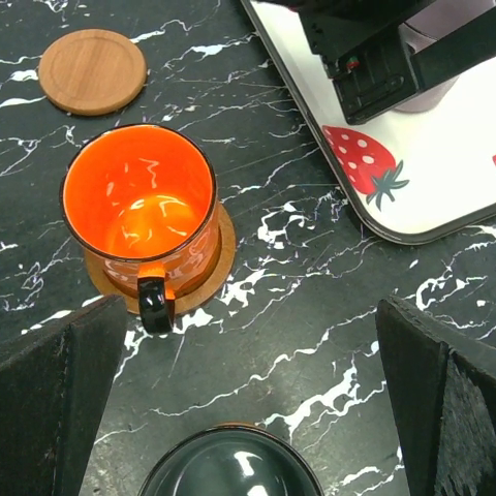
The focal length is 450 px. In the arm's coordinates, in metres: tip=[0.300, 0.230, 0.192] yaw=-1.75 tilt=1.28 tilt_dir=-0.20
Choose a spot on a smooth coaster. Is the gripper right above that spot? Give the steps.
Smooth coaster: pixel (93, 64)
Where the gripper would land: (239, 378)
Gap right in the image ≈ -0.132 m
Gap up in the image ≈ 0.261 m
Image right, in the arm's axes = (cos(yaw), sin(yaw)) = (cos(-1.75), sin(-1.75)) = (-0.178, -0.984)
Image up, in the arm's axes = (-sin(yaw), cos(yaw)) = (0.984, -0.178)
Move = gap right * image right + gap up * image up = -0.132 * (-0.178, -0.984) + 0.261 * (0.984, -0.178) = (0.280, 0.083) m
Goal = tip + move = (0.300, 0.230) + (0.280, 0.083) = (0.580, 0.313) m
Length of the move = sqrt(0.280^2 + 0.083^2) = 0.292 m
Lined up (within 0.02 m)? 0.292 >= 0.02, so no
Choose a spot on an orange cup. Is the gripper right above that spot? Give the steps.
Orange cup: pixel (138, 183)
Where the gripper would land: (239, 378)
Gap right in the image ≈ -0.072 m
Gap up in the image ≈ 0.124 m
Image right, in the arm's axes = (cos(yaw), sin(yaw)) = (cos(-1.75), sin(-1.75)) = (-0.178, -0.984)
Image up, in the arm's axes = (-sin(yaw), cos(yaw)) = (0.984, -0.178)
Move = gap right * image right + gap up * image up = -0.072 * (-0.178, -0.984) + 0.124 * (0.984, -0.178) = (0.135, 0.049) m
Goal = tip + move = (0.300, 0.230) + (0.135, 0.049) = (0.435, 0.279) m
Length of the move = sqrt(0.135^2 + 0.049^2) = 0.144 m
Lined up (within 0.02 m)? 0.144 >= 0.02, so no
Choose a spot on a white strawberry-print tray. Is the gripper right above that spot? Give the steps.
White strawberry-print tray: pixel (443, 165)
Where the gripper would land: (239, 378)
Gap right in the image ≈ 0.171 m
Gap up in the image ≈ 0.175 m
Image right, in the arm's axes = (cos(yaw), sin(yaw)) = (cos(-1.75), sin(-1.75)) = (-0.178, -0.984)
Image up, in the arm's axes = (-sin(yaw), cos(yaw)) = (0.984, -0.178)
Move = gap right * image right + gap up * image up = 0.171 * (-0.178, -0.984) + 0.175 * (0.984, -0.178) = (0.142, -0.199) m
Goal = tip + move = (0.300, 0.230) + (0.142, -0.199) = (0.442, 0.031) m
Length of the move = sqrt(0.142^2 + (-0.199)^2) = 0.244 m
Lined up (within 0.02 m)? 0.244 >= 0.02, so no
